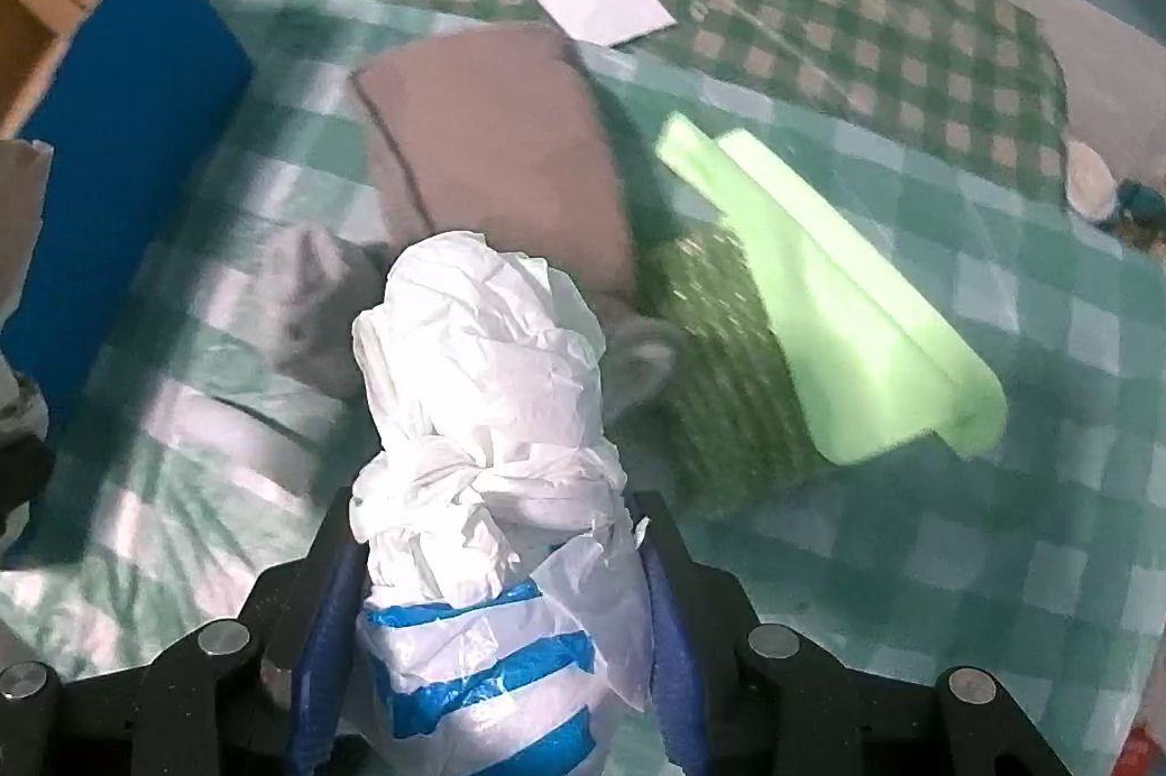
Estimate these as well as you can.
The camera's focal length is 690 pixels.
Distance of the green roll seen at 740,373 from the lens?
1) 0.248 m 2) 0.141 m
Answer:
1
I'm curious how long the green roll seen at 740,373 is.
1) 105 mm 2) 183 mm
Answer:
1
